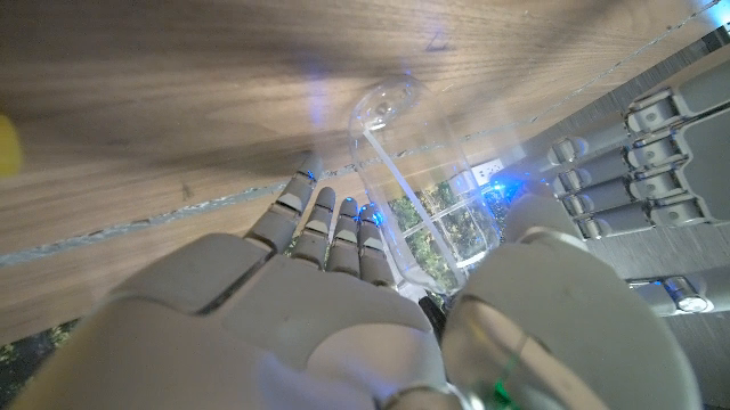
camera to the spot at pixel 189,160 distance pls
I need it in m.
about 0.131 m
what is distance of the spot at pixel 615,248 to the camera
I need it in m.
about 1.407 m
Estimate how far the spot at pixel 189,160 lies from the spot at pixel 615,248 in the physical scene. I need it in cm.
about 194.1 cm
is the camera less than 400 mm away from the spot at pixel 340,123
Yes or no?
yes
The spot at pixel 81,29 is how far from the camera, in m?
about 0.064 m
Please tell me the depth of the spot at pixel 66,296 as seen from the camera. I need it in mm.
about 238 mm
